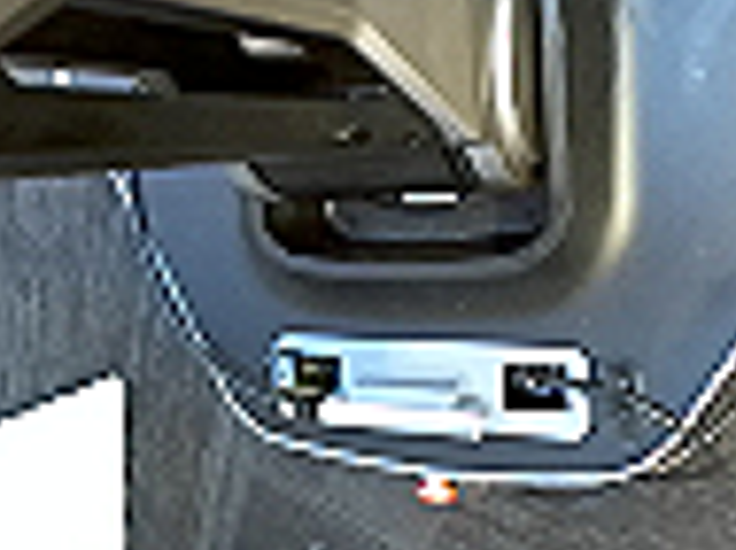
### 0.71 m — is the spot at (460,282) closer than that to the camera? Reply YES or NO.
YES

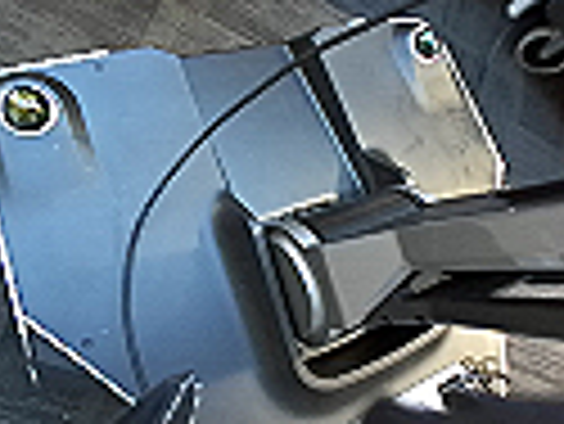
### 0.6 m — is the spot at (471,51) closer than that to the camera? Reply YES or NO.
NO

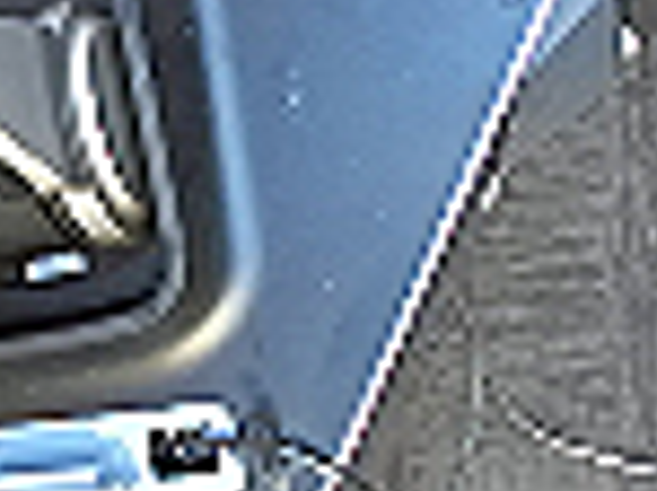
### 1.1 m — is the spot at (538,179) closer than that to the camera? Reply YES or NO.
YES

